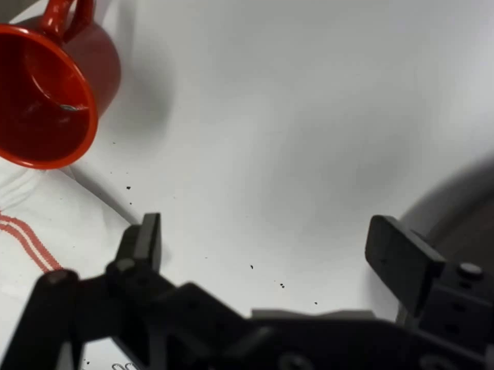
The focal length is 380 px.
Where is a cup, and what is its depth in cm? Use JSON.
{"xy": [34, 68], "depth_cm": 28.6}
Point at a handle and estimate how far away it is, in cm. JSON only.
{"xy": [55, 17], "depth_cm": 21.4}
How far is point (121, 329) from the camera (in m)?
0.115
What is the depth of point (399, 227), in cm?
14.5
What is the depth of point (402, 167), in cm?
30.2
